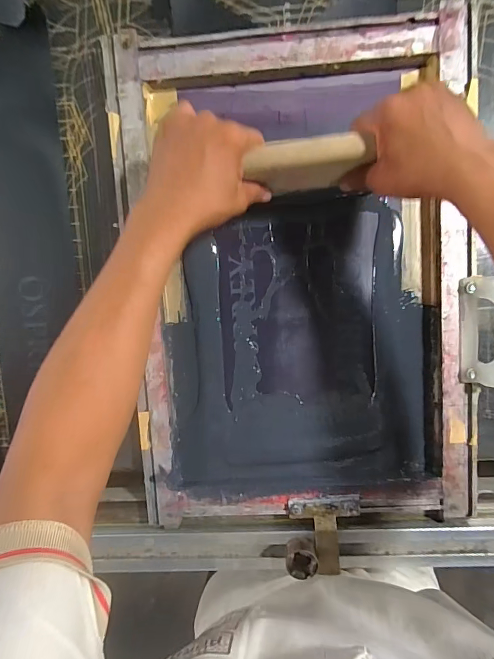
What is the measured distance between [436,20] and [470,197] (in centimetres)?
25.7

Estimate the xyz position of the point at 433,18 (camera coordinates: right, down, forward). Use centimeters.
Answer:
(19.5, -32.1, 40.8)

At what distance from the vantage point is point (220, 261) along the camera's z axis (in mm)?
473

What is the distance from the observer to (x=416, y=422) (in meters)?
0.47

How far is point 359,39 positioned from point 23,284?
0.48 meters

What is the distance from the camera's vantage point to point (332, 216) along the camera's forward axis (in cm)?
45.6

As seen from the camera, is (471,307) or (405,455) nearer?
(471,307)

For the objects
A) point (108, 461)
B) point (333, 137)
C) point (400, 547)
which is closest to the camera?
point (108, 461)

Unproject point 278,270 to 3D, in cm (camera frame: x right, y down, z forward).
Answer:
(4.0, -7.1, 47.0)

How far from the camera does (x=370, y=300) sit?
1.522 ft

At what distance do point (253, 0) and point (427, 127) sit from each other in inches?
11.65

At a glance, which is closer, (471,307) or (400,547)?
(471,307)

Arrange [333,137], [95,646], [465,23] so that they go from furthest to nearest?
[465,23] → [333,137] → [95,646]

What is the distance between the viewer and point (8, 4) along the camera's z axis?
46.3cm

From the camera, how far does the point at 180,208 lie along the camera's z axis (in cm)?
30.4

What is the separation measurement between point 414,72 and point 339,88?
3.36 inches

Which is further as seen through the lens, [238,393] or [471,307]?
[238,393]

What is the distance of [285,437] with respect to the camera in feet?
1.58

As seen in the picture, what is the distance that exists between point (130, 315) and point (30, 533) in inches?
5.99

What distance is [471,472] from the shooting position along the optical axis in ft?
1.46

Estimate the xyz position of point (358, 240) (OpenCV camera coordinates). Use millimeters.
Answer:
(133, -104, 459)

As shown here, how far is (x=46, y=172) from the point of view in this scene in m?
0.48

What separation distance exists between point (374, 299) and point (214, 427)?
0.25m
